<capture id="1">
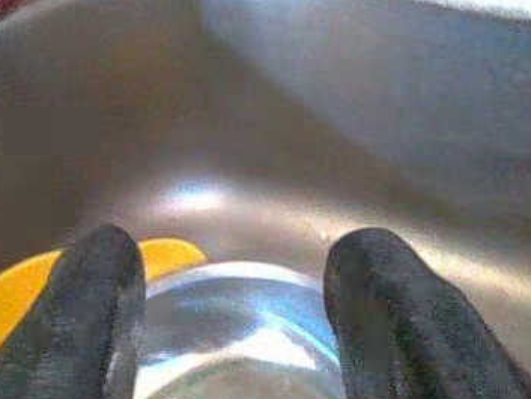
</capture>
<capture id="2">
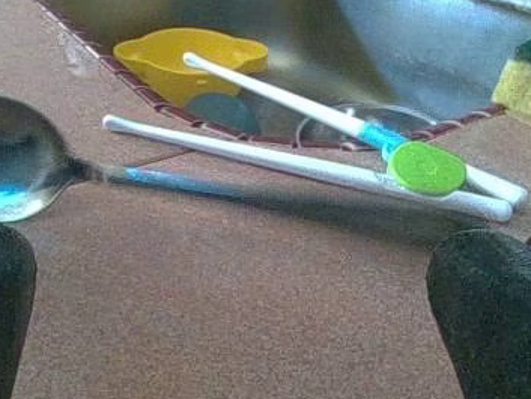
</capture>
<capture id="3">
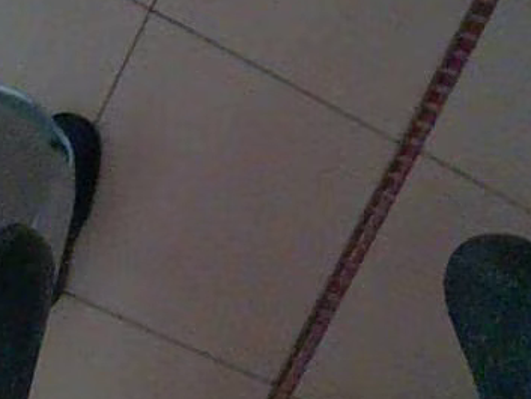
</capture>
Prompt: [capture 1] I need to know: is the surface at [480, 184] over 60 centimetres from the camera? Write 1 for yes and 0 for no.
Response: 0

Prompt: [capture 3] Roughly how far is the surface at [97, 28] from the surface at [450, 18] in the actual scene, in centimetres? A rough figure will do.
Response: ~36 centimetres

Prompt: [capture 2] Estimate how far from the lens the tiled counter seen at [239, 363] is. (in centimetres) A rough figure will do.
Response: ~15 centimetres

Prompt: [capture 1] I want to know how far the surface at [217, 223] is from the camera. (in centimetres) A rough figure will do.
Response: ~32 centimetres

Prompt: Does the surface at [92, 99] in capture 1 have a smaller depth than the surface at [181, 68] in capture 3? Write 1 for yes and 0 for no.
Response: 1

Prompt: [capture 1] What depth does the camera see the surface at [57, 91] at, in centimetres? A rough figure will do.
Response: ~27 centimetres

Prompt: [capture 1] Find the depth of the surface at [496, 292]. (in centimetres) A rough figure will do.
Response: ~28 centimetres

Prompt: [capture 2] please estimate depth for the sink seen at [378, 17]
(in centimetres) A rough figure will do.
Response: ~57 centimetres

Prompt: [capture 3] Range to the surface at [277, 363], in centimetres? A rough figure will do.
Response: ~67 centimetres

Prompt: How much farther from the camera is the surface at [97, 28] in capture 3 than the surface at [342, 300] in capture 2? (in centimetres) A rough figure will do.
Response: 41 centimetres

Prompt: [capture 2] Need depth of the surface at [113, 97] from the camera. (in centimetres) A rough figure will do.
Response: ~27 centimetres

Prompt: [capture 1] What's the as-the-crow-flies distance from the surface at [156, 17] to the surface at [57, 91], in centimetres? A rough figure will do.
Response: ~6 centimetres

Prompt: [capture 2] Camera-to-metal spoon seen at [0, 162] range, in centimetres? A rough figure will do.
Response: ~19 centimetres

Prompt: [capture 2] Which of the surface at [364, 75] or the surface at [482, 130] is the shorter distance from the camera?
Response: the surface at [482, 130]

